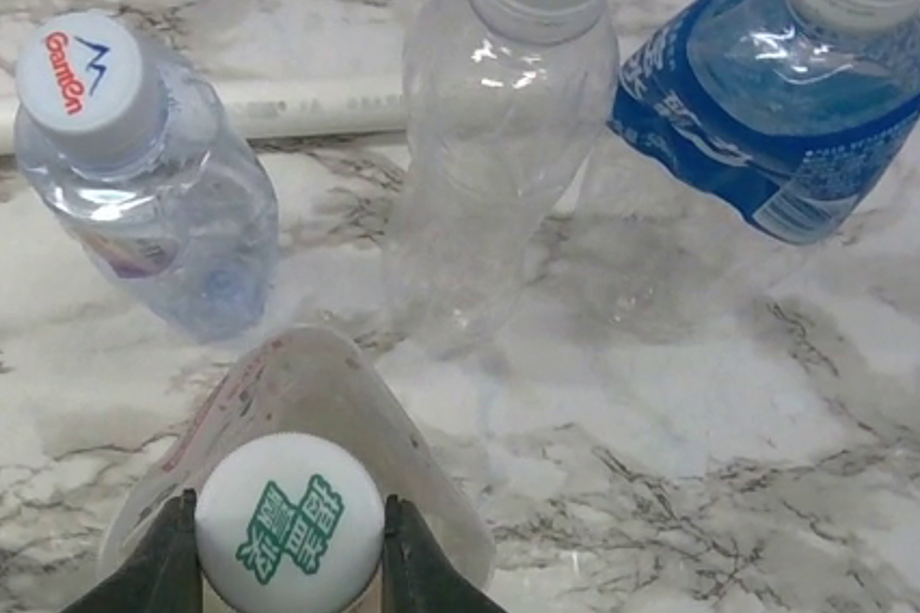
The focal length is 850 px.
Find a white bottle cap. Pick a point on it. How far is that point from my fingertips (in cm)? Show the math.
Where the fingertips would meet: pixel (305, 523), depth ≈ 14.9 cm
White bottle cap: pixel (89, 87), depth ≈ 19.5 cm
Forward = object depth - fingertip depth = 19.5 - 14.9 = 4.6 cm
Right of the fingertips ≈ -5.2 cm
Down from the fingertips ≈ -9.5 cm
Distance = √(forward² + right² + down²) = √(4.6² + (-5.2)² + (-9.5)²) = 11.8 cm
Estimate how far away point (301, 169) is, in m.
0.39
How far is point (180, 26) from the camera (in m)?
0.41
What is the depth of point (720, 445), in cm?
35.7
